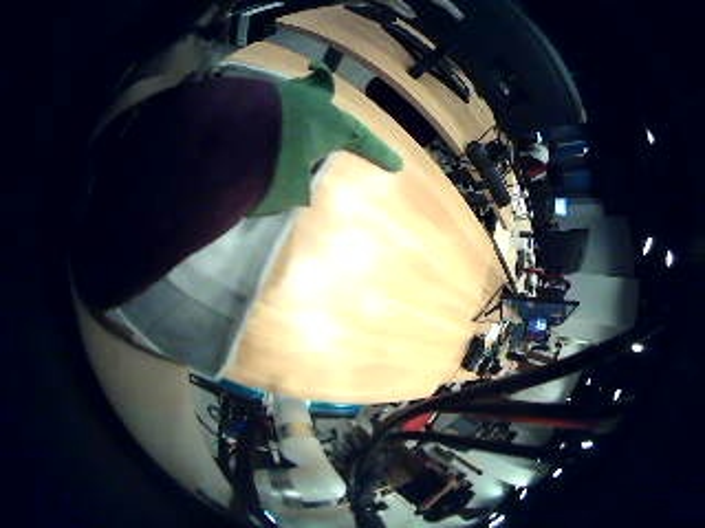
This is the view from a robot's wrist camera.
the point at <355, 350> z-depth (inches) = 13.9
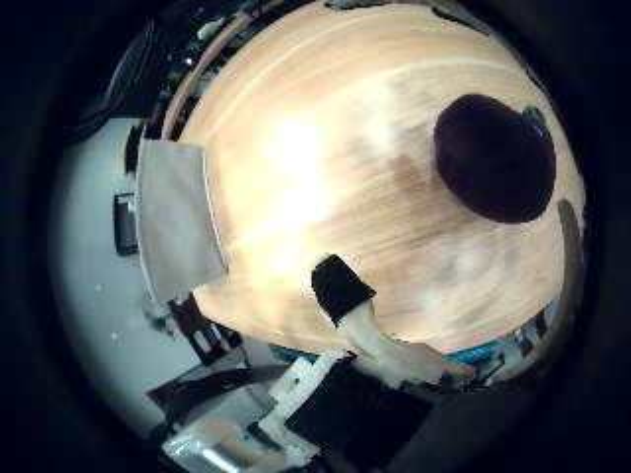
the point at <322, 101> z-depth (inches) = 5.4
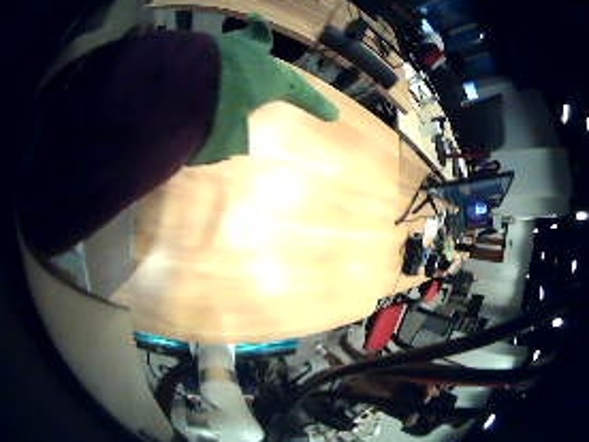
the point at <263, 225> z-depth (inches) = 13.8
